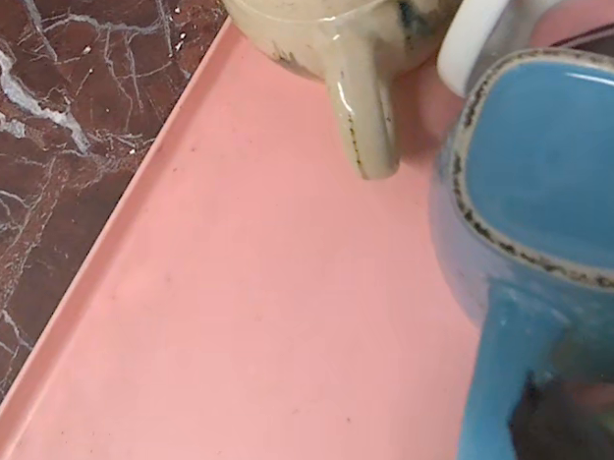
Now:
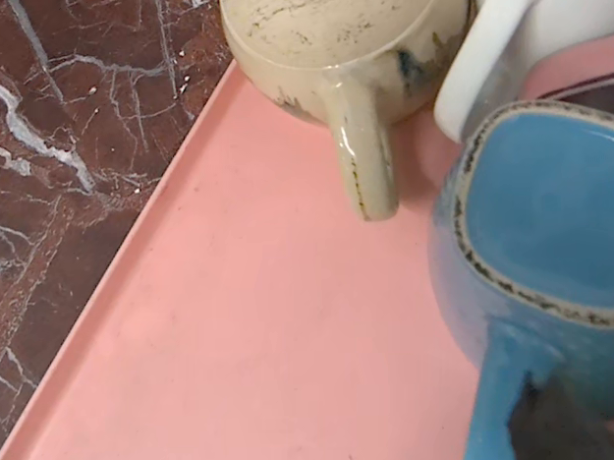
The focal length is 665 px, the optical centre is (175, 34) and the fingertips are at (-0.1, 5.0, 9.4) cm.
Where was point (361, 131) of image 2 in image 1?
[359, 86]
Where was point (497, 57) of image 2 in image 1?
[504, 5]
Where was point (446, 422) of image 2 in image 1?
[446, 383]
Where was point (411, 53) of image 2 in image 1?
[412, 3]
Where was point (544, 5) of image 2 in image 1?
out of view
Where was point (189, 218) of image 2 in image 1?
[184, 179]
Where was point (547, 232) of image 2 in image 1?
[553, 190]
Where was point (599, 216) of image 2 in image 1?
[609, 173]
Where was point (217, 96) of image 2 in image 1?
[212, 54]
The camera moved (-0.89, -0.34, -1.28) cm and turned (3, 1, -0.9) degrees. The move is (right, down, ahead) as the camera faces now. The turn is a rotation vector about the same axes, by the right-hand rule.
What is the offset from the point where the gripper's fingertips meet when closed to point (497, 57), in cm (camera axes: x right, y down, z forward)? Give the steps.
In image 1: (504, 5)
Lens distortion: small, but non-square pixels can throw off triangulation
Estimated depth ≈ 22.7 cm
Right of the camera = (x − centre x) × depth ÷ focal length = (497 − 175) × 22.7 ÷ 665 = 11.0 cm
Down from the camera = (y − centre y) × depth ÷ focal length = (57 − 34) × 22.7 ÷ 665 = 0.8 cm
From the fingertips = (right, down, depth) − fingertips = (11.0, 0.8, 22.7) − (-0.1, 5.0, 9.4) = (11.1, -4.2, 13.3) cm
Would the fingertips close on that exact spot? no
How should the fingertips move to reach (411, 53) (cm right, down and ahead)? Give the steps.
In image 1: (412, 3)
Lens distortion: small
Corrected for the turn = (412, 3) rotated by (-3, -1, 0.9) degrees = (399, 42)
Parallax in x = 399 − 411 = -12 px
Pixels from centre = 399 − 175 = 224 px
Depth = (focal length × move right − pixels from centre × move ahead) ÷ parallax = (665 × (-0.89) − 224 × (-1.28)) ÷ (-12) = (-591.85 − (-286.72)) ÷ (-12) = -305.13 ÷ (-12) = 25.4 cm
Right of the camera = (x − centre x) × depth ÷ focal length = (411 − 175) × 25.4 ÷ 665 = 9.0 cm
Down from the camera = (y − centre y) × depth ÷ focal length = (53 − 34) × 25.4 ÷ 665 = 0.7 cm
From the fingertips = (right, down, depth) − fingertips = (9.0, 0.7, 25.4) − (-0.1, 5.0, 9.4) = (9.1, -4.3, 16.0) cm
Would the fingertips close on that exact spot? no
